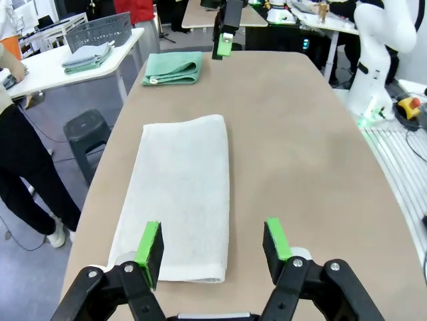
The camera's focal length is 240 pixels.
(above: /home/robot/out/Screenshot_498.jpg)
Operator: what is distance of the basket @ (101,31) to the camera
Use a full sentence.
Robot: Seen from the camera, the basket @ (101,31) lies at a depth of 90.7 cm.
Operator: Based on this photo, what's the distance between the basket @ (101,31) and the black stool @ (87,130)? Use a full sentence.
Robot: As the crow flies, the basket @ (101,31) to the black stool @ (87,130) is 61.3 cm.
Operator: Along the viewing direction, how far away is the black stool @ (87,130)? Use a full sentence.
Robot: Along the camera's viewing axis, the black stool @ (87,130) is 130.4 cm out.
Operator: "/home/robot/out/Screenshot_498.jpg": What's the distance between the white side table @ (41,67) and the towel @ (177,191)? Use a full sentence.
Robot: The white side table @ (41,67) and the towel @ (177,191) are 115.1 cm apart.
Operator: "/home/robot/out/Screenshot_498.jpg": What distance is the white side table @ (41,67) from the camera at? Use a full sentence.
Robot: The depth at the white side table @ (41,67) is 97.3 cm.
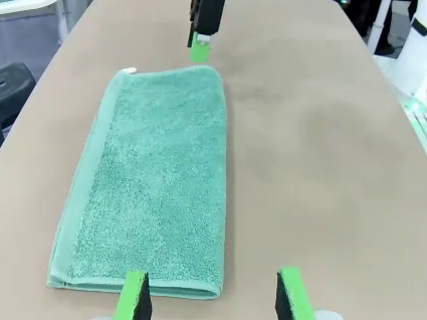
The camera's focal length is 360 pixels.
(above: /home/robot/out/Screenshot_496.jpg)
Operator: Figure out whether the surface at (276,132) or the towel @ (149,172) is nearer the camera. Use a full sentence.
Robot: Of the towel @ (149,172) and the surface at (276,132), the shallower in depth is the towel @ (149,172).
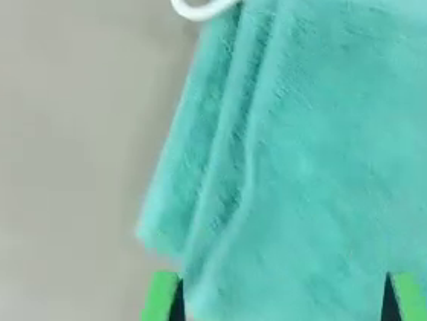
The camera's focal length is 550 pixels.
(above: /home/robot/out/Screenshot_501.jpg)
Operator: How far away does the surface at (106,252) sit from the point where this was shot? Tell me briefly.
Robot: The depth of the surface at (106,252) is 29.3 cm.
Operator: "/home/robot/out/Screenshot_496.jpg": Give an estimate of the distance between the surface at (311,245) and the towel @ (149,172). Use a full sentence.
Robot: The actual distance between the surface at (311,245) and the towel @ (149,172) is close to 19.5 cm.
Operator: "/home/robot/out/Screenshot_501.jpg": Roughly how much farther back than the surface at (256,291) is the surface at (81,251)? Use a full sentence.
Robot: Subtracting the depth of the surface at (256,291) from that of the surface at (81,251) gives 4.8 cm.
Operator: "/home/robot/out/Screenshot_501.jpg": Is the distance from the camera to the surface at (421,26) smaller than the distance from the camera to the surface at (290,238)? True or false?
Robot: true
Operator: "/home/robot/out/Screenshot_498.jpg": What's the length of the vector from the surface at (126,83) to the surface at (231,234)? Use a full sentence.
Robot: The real-world distance between the surface at (126,83) and the surface at (231,234) is approximately 256.1 cm.
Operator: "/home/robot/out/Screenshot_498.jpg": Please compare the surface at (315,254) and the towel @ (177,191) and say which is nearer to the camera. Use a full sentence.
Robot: Weighing the surface at (315,254) against the towel @ (177,191) for camera distance, the nearer is the surface at (315,254).
